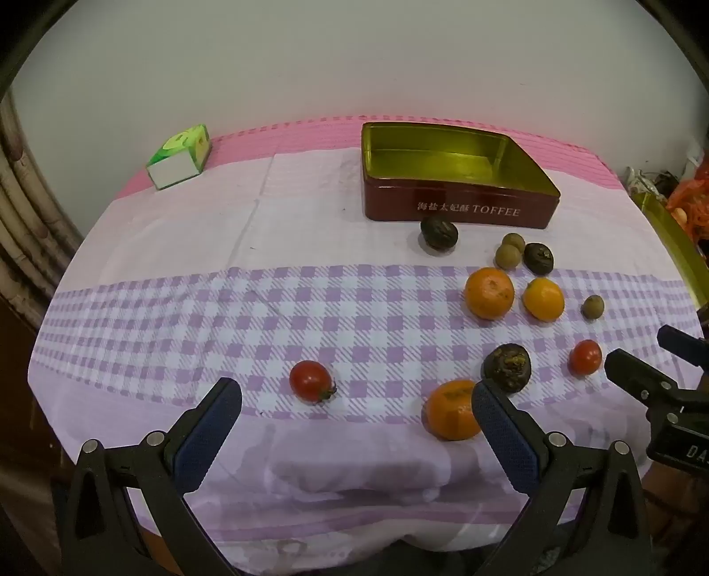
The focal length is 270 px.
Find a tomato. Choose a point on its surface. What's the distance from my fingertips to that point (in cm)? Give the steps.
Where the fingertips would meet: pixel (354, 370), depth ≈ 13.1 cm
Tomato: pixel (311, 383), depth ≈ 16.6 cm
Forward = object depth - fingertip depth = 16.6 - 13.1 = 3.5 cm
Right of the fingertips ≈ -2.8 cm
Down from the fingertips ≈ 1.9 cm
Distance = √(forward² + right² + down²) = √(3.5² + (-2.8)² + 1.9²) = 4.9 cm
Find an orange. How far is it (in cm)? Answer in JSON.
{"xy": [488, 293], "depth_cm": 19.0}
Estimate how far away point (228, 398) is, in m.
0.09
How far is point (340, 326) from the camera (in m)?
0.21
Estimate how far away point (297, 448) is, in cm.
16.0
